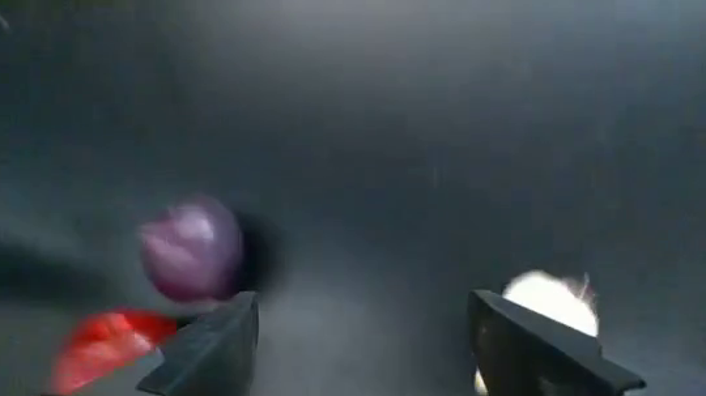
Q: Camera frame question: should the TCP go up or down to point at the red tomato?
A: down
Q: How deep is the red tomato relative to the fingertips, in the gripper's pointing direction?
A: approximately 0.104 m
Q: Is the gripper currently to the right of the red tomato, so that it must move left?
A: yes
